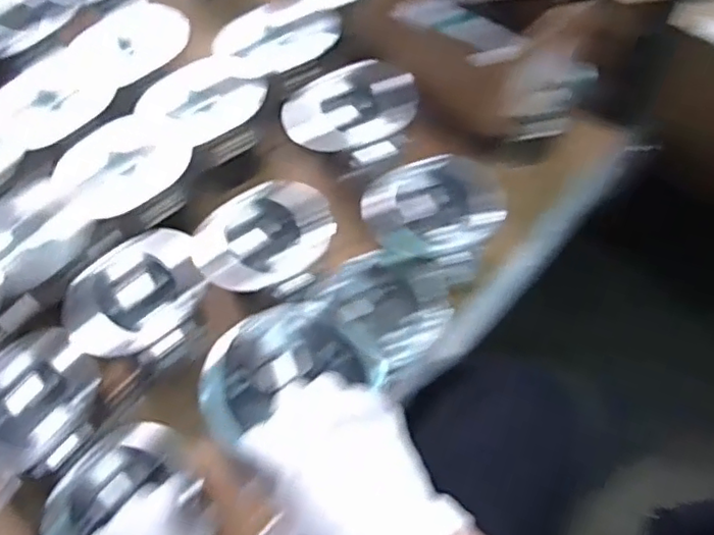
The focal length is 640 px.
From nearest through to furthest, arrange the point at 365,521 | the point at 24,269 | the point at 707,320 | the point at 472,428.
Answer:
the point at 365,521 → the point at 472,428 → the point at 24,269 → the point at 707,320

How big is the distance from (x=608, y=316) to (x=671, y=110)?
0.278 metres

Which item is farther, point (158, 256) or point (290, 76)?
point (290, 76)

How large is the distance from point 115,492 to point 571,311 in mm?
633

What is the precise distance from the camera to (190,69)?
74.2cm

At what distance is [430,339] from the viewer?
58.4 cm

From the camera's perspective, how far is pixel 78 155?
2.284 ft

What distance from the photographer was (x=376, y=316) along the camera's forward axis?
25.22 inches

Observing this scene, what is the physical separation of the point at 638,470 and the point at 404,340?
1.492 feet

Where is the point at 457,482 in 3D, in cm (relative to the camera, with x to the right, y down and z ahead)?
(8.3, 17.7, 53.0)

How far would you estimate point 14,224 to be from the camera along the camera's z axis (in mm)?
667

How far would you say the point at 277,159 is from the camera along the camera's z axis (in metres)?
0.764

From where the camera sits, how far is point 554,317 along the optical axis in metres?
0.909

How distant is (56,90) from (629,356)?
2.597 feet

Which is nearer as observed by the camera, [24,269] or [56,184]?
[24,269]

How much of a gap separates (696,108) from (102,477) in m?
0.786

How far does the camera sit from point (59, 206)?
68.8cm

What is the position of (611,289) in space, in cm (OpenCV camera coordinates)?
(34.7, 3.1, 88.5)

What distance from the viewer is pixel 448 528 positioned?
13.21 inches

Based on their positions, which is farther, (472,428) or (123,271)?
(123,271)

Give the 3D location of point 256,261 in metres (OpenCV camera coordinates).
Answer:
(-0.105, -0.006, 0.669)

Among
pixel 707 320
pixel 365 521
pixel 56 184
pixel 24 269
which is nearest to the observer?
pixel 365 521

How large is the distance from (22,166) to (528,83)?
0.539 metres
